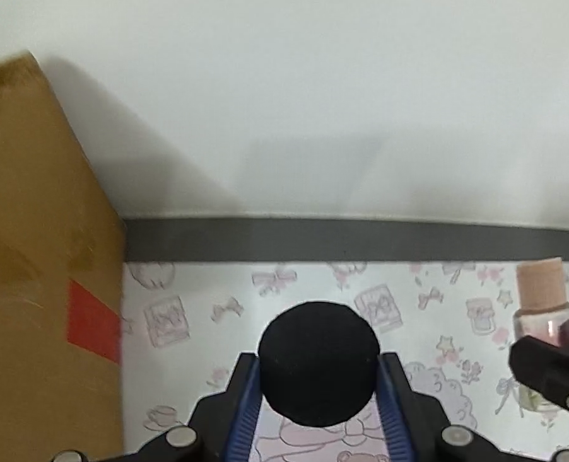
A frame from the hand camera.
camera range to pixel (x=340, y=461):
271mm
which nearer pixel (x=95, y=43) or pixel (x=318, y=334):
pixel (x=318, y=334)
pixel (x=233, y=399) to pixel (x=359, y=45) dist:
200mm
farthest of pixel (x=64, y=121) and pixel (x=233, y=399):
pixel (x=64, y=121)
